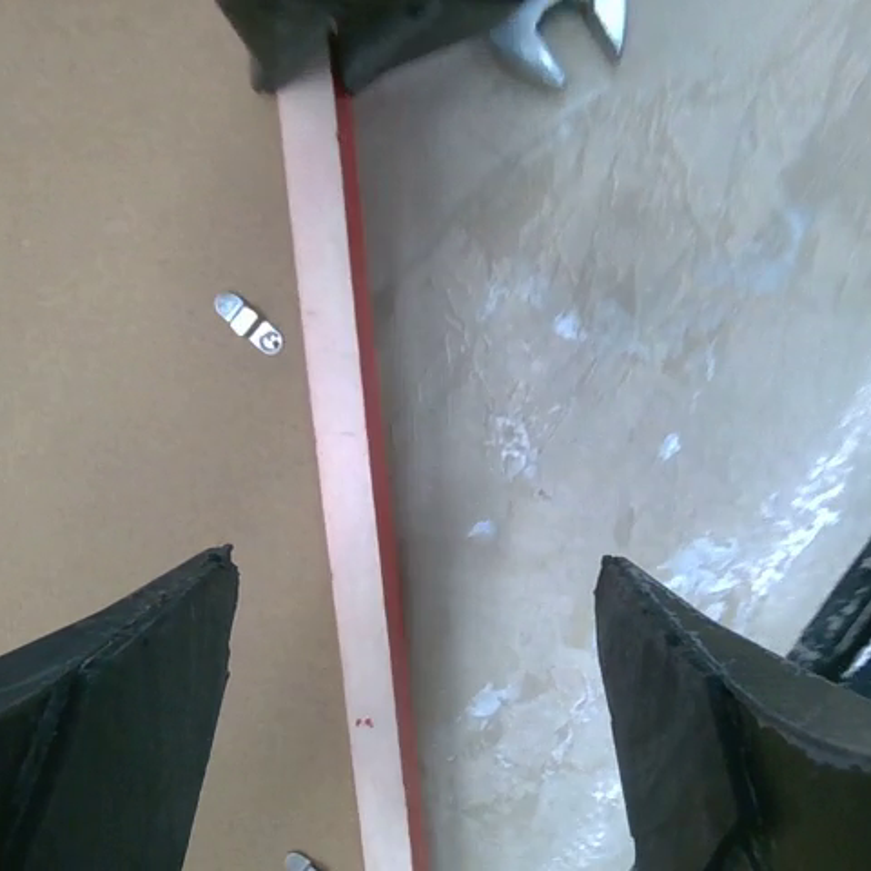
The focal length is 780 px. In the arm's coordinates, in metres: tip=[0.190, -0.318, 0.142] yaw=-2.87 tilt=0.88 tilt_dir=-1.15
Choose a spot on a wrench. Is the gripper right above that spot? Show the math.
Wrench: pixel (518, 44)
Where the gripper would land: (493, 520)
Error right in the picture ≈ 0.009 m
Error up in the picture ≈ 0.159 m
Picture right, in the arm's axes = (cos(yaw), sin(yaw)) = (cos(-2.87), sin(-2.87)) = (-0.963, -0.268)
Picture up, in the arm's axes = (-sin(yaw), cos(yaw)) = (0.268, -0.963)
Move = error right · picture right + error up · picture up = 0.009 · (-0.963, -0.268) + 0.159 · (0.268, -0.963) = (0.034, -0.156) m
New position = tip + move = (0.190, -0.318) + (0.034, -0.156) = (0.224, -0.474) m
Length of the move = √(0.034² + (-0.156)²) = 0.160 m
Lined up (within 0.02 m)? 0.160 ≥ 0.02, so no
